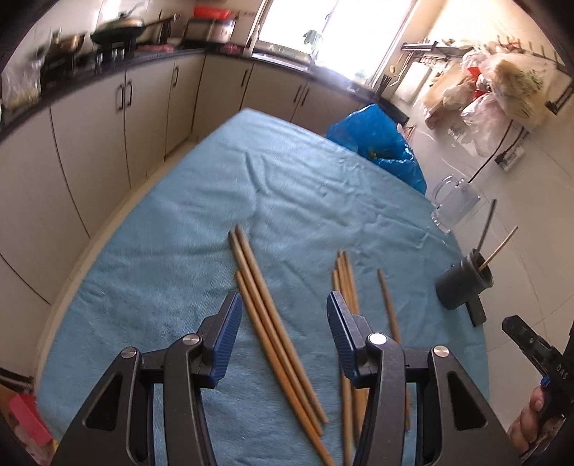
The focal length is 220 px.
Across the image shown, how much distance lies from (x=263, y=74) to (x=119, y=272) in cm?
145.3

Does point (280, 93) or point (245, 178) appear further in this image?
point (280, 93)

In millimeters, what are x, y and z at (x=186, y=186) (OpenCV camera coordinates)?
(-135, -73, 274)

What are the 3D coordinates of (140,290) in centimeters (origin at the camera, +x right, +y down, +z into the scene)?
(-13.8, 4.8, 17.3)

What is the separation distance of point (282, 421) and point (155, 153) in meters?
1.47

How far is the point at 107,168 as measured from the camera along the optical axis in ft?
2.41

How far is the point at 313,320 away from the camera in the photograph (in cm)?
22.5

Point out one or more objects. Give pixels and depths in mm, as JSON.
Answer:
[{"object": "single chopstick", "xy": [387, 308], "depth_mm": 270}, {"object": "cup", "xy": [463, 283], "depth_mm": 282}, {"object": "blue cloth", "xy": [215, 201], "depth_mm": 278}]

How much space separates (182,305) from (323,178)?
0.33 meters

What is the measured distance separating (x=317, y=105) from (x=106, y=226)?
1457 mm

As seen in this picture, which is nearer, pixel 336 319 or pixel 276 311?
pixel 336 319

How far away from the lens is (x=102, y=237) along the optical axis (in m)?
0.85

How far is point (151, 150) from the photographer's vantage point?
1.07 meters

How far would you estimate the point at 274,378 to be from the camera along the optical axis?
0.566 feet

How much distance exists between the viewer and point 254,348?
18.5 centimetres

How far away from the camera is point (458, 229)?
62.4cm

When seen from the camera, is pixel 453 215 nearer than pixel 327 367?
No

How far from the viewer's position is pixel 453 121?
0.69 metres
